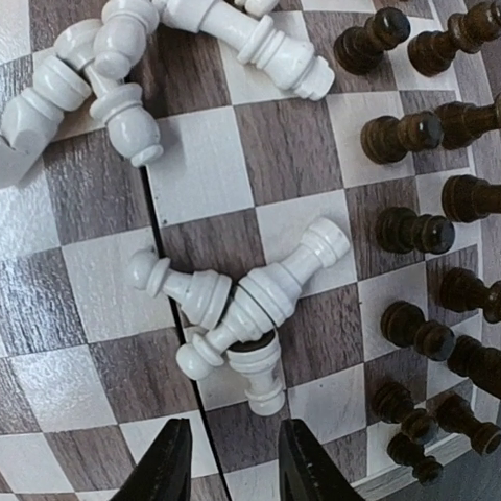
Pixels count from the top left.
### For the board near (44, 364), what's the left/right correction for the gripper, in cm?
Left 6.1 centimetres

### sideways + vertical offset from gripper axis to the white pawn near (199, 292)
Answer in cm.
Left 0.9 centimetres and up 4.1 centimetres

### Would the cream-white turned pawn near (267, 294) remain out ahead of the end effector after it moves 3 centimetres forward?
No

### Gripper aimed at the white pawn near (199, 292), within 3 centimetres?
No

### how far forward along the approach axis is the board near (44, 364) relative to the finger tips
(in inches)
0.5 inches

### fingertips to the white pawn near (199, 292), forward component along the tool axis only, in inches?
0.6 inches

